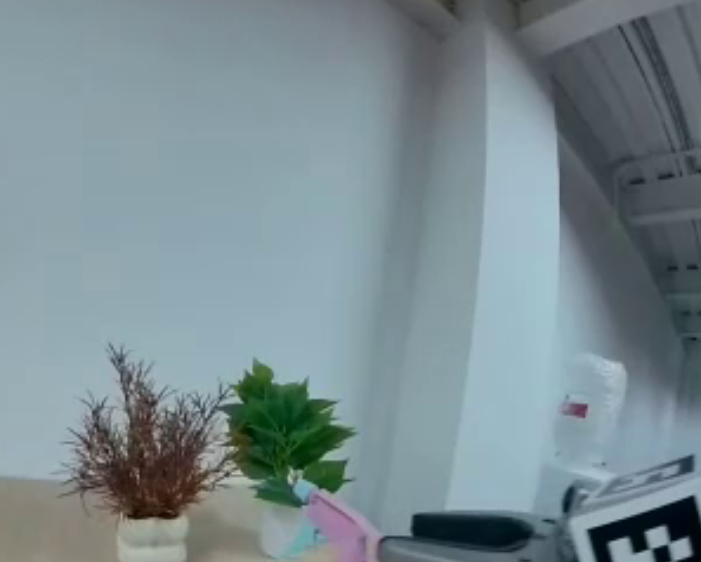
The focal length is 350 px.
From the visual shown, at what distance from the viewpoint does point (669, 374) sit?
2.943 meters

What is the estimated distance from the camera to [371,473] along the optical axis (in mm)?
1027

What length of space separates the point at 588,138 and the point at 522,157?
151.1 cm

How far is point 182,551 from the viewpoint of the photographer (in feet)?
1.220

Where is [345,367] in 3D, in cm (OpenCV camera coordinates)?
(-1.4, 25.3, 104.0)

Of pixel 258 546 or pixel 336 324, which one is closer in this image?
pixel 258 546

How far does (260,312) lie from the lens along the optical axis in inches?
36.65

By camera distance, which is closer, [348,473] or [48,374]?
[48,374]

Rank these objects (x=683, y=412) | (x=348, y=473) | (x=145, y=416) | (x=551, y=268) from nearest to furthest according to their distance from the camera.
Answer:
(x=145, y=416)
(x=348, y=473)
(x=551, y=268)
(x=683, y=412)

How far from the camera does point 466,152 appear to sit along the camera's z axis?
4.098 feet

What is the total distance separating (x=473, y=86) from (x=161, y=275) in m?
1.262

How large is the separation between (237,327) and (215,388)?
166 mm

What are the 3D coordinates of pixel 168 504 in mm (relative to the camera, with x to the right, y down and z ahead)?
(-242, 273, 366)

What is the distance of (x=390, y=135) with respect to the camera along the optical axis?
1271 mm

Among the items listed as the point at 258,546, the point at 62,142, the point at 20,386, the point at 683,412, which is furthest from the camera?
the point at 683,412

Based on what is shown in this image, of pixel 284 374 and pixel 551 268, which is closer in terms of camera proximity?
pixel 284 374

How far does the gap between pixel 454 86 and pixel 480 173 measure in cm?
47.5

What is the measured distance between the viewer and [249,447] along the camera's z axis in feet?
1.637

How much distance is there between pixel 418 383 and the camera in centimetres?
107.3

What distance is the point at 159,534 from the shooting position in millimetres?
350

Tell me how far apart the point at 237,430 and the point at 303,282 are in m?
0.558

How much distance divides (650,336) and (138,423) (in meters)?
3.692

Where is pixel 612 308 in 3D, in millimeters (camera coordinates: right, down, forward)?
(1785, 79, 2167)
